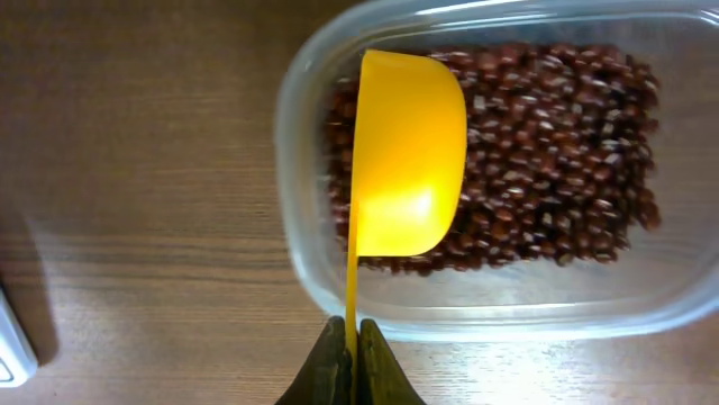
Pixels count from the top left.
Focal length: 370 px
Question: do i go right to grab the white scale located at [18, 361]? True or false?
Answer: false

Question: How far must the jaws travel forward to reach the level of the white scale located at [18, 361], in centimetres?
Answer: 9.1 cm

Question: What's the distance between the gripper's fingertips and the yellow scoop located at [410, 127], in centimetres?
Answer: 5.9 cm

